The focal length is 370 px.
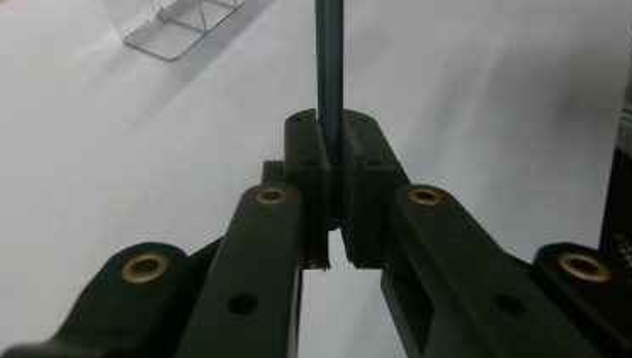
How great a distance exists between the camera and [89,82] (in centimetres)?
27.2

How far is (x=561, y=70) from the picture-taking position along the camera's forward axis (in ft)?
0.93

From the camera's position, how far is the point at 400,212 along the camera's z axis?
0.251ft

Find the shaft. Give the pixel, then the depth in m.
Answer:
[328,60], 0.088 m

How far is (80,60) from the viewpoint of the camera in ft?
0.94

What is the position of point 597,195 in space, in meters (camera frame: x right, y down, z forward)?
(0.167, 0.010, 0.222)

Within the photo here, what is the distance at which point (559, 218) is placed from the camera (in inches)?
8.39

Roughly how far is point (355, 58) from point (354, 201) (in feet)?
0.75

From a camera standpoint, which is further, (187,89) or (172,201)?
(187,89)

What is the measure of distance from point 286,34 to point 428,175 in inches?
6.71

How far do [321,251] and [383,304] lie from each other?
110 millimetres

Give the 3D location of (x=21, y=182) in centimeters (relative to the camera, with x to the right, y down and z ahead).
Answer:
(-18.2, 0.2, 22.1)

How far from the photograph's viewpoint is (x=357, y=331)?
177 millimetres

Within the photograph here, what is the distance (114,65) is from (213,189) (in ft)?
0.49

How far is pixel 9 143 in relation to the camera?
0.784ft

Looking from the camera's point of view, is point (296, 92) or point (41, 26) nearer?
point (296, 92)

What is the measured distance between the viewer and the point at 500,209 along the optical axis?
216mm

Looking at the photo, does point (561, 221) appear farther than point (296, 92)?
No
